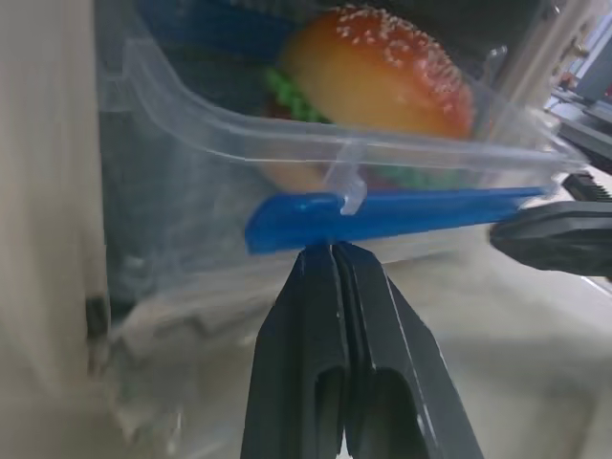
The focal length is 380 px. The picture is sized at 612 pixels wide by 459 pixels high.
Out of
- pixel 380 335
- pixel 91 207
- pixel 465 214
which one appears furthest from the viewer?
pixel 465 214

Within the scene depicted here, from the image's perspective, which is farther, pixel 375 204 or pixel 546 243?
pixel 546 243

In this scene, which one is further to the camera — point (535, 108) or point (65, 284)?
point (535, 108)

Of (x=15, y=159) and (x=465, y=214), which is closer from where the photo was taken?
(x=15, y=159)

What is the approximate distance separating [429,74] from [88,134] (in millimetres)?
132

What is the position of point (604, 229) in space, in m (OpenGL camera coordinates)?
(0.117, 0.000, -0.146)

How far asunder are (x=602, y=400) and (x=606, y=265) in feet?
0.269

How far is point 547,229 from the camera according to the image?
14.5 centimetres

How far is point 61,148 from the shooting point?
7.5 centimetres

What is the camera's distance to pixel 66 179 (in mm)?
79

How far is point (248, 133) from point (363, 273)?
0.116ft

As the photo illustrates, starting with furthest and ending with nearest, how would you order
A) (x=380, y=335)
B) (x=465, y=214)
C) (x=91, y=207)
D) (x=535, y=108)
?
(x=535, y=108) → (x=465, y=214) → (x=91, y=207) → (x=380, y=335)

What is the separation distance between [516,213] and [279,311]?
0.128 meters

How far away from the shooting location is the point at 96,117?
0.075 metres

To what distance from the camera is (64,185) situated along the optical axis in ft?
0.262

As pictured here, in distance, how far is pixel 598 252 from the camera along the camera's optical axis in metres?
0.154

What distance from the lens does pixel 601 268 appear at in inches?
6.35

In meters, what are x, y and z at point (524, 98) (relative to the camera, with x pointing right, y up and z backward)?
(0.139, 0.084, -0.237)

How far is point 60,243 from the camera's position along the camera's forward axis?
0.282 feet

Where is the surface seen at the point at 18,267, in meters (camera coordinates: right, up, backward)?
(-0.066, -0.008, -0.085)

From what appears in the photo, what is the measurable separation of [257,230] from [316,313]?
30mm

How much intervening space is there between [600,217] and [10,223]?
194 millimetres

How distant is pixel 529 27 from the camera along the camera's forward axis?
0.222 metres
